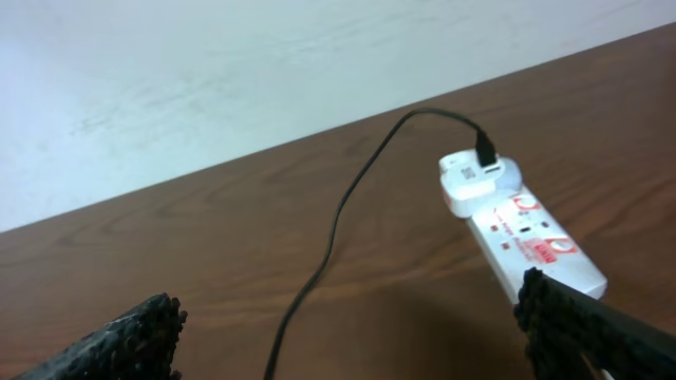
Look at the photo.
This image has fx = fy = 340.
Operator: Give me the depth of the point at (509, 225).
(a) 21.3 inches (b) 12.0 inches (c) 38.1 inches (d) 67.9 inches
Robot: b
Operator: Using depth, how far is the point at (509, 225) from the point at (559, 52)?
(a) 34.5 inches (b) 73.9 inches (c) 16.1 inches (d) 158.3 inches
Robot: c
Operator: Find the distance between the point at (27, 318) and the camera.
(a) 71.0 inches (b) 36.0 inches (c) 18.3 inches
Robot: c
Operator: The point at (499, 146) and the point at (559, 52): which one is nearer to the camera?
(a) the point at (499, 146) (b) the point at (559, 52)
Robot: a
Operator: what is distance of the point at (514, 87) to the camera
(a) 20.9 inches (b) 37.0 inches
Robot: a
Operator: what depth is the point at (166, 234) at
(a) 20.2 inches (b) 14.2 inches (c) 28.8 inches (d) 9.9 inches
Robot: a
Operator: Distance of the point at (461, 358) from the lens?
(a) 10.1 inches (b) 22.3 inches
Robot: a
Operator: How far does the point at (499, 146) sit from the point at (461, 358)?
(a) 10.9 inches (b) 100.2 inches (c) 22.8 inches (d) 47.8 inches
Robot: a
